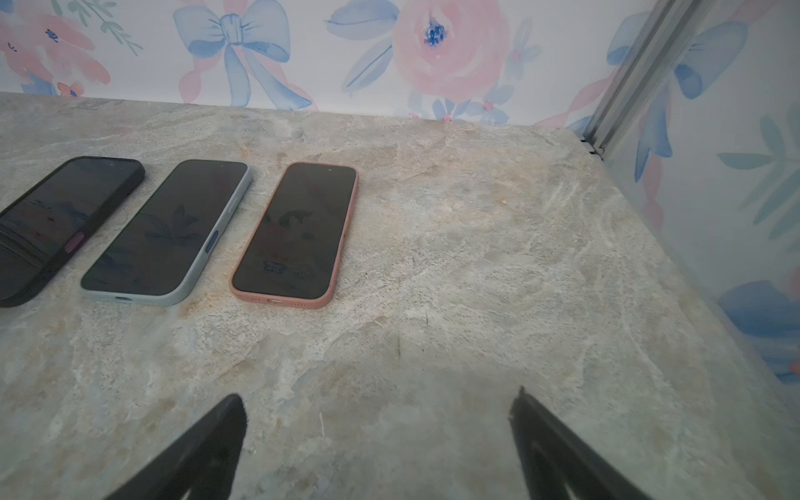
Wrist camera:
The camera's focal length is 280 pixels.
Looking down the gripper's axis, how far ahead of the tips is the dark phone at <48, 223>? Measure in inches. Approximately 5.9 in.
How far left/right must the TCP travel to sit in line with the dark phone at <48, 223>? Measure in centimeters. 26.2 cm to the left.
